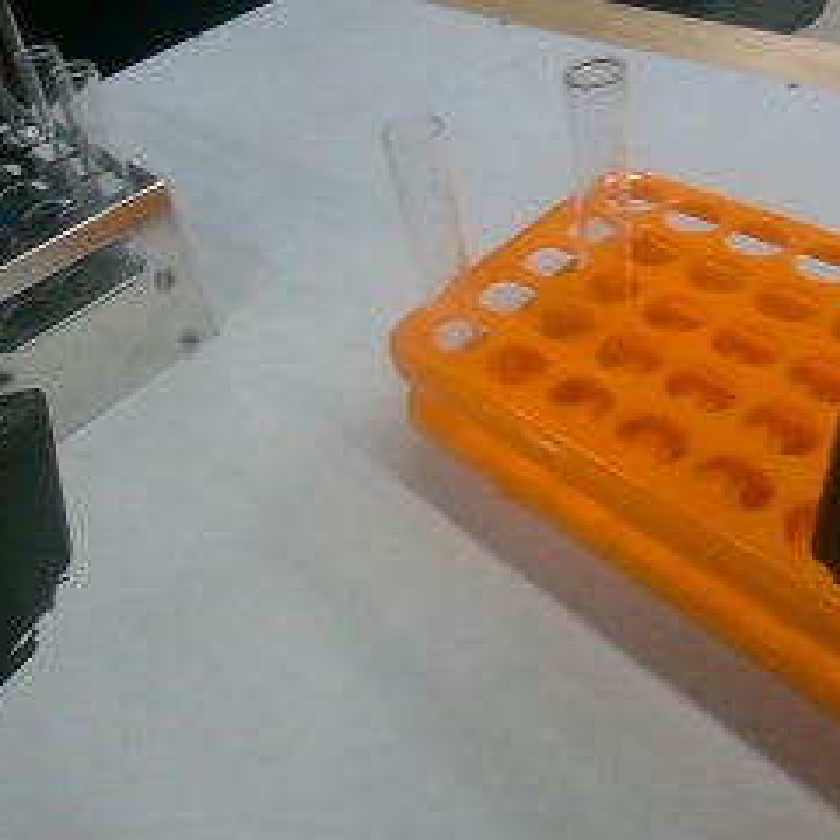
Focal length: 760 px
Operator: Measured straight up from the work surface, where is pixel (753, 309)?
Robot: Its height is 48 mm.
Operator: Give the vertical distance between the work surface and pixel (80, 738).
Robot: It's 0 mm up.
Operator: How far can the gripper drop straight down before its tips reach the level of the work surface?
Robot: I'd estimate 113 mm.
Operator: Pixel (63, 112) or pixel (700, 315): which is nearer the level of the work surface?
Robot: It's pixel (700, 315).
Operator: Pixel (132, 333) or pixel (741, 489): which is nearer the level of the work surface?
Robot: It's pixel (132, 333).
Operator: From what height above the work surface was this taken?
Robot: The camera is at 202 mm.
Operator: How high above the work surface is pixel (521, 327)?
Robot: Its height is 48 mm.
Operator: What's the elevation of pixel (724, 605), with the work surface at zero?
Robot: Its height is 26 mm.
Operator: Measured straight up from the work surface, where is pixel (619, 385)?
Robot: It's 49 mm up.
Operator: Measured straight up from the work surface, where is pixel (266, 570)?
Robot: It's 0 mm up.
